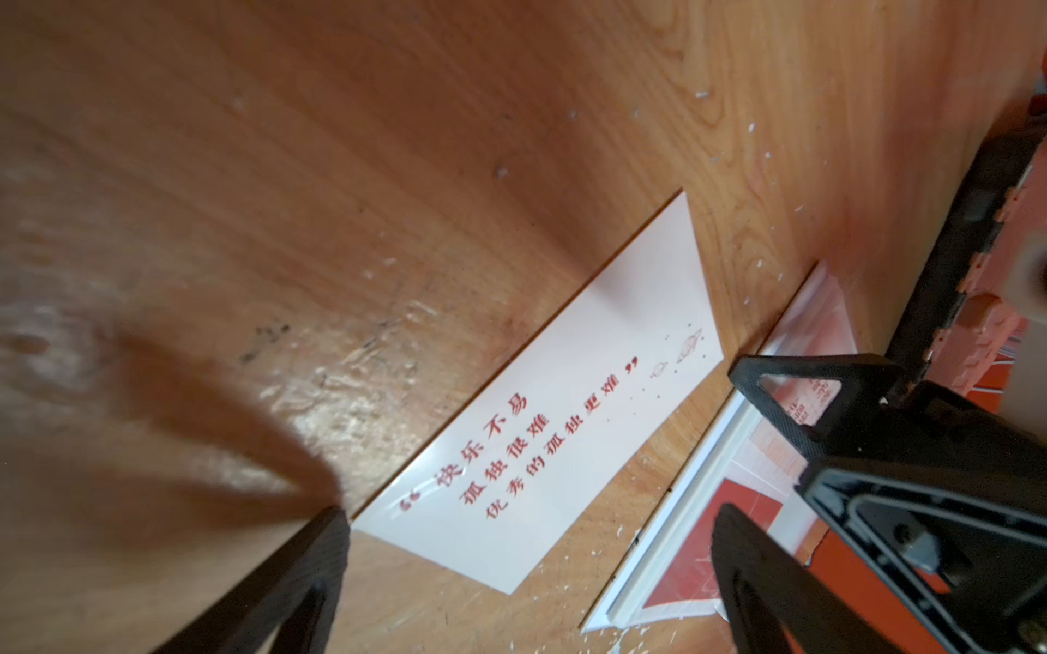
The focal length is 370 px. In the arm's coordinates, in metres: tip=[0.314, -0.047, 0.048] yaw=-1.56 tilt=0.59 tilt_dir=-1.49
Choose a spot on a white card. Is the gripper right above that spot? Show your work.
White card: pixel (514, 468)
Going straight down, the gripper lands at: (479, 452)
Gap right in the image ≈ 0.013 m
Gap up in the image ≈ -0.015 m
Image right, in the arm's axes = (cos(yaw), sin(yaw)) = (cos(-1.56), sin(-1.56)) = (0.011, -1.000)
Image up, in the arm's axes = (-sin(yaw), cos(yaw)) = (1.000, 0.011)
Move = gap right * image right + gap up * image up = 0.013 * (0.011, -1.000) + (-0.015) * (1.000, 0.011) = (-0.015, -0.013) m
Goal = tip + move = (0.314, -0.047) + (-0.015, -0.013) = (0.299, -0.060) m
Distance to move = sqrt((-0.015)^2 + (-0.013)^2) = 0.01985 m
Lined up (within 0.02 m)? 0.01985 < 0.02, so yes
